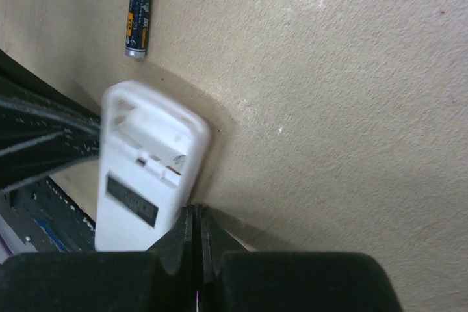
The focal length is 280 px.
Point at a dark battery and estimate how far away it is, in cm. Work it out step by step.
Position in the image: (143, 12)
Edge pixels: (127, 28), (148, 29)
Size in pixels = √((148 − 127)² + (29 − 28)²) = 21 px
Real size ≈ 1.0 cm
Depth = focal length × real size / size in pixels = 280 × 1.0 / 21 = 13.3 cm
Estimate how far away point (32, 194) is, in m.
0.28
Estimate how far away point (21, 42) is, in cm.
21.3
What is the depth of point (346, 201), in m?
0.11
